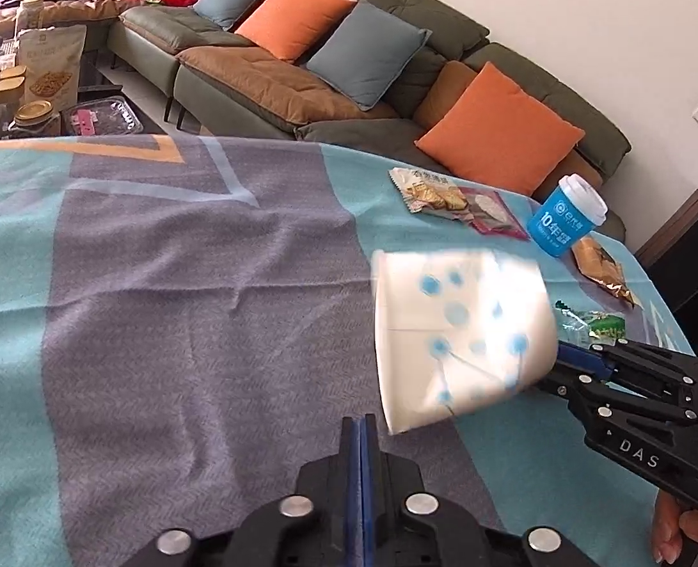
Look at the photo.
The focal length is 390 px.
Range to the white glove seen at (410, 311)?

Not in the image

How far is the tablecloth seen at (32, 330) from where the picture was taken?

112mm

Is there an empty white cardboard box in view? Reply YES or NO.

NO

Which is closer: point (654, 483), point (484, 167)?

Point (654, 483)

